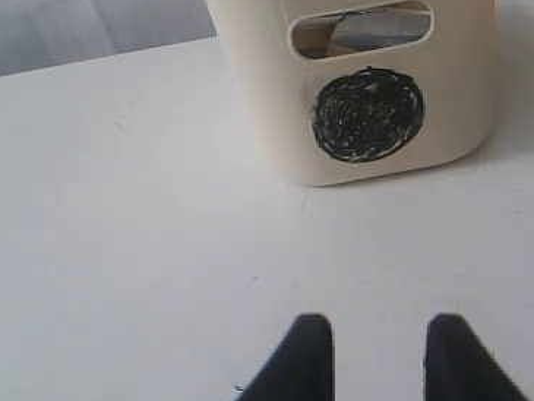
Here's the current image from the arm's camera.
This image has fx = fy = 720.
Tell me the distance from the camera to the scribbled circle located at [369, 110]. Measure in cm. A rough figure will do.

43

The scribbled circle located at [369, 110]: how wide, in cm? A rough figure will do.

7

